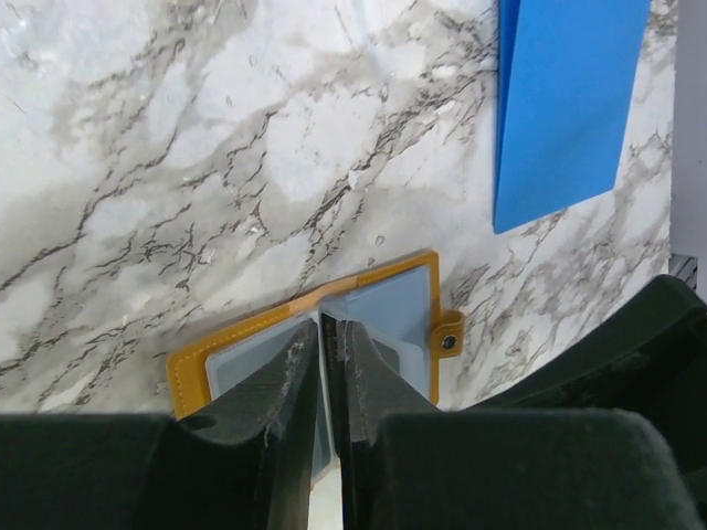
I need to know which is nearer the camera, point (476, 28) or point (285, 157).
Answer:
point (285, 157)
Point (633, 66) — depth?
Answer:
35.6 cm
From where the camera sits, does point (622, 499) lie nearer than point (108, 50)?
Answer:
yes
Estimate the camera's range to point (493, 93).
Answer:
27.9 cm
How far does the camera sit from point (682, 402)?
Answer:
17.9 cm
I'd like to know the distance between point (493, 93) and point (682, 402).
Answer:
18.8 cm
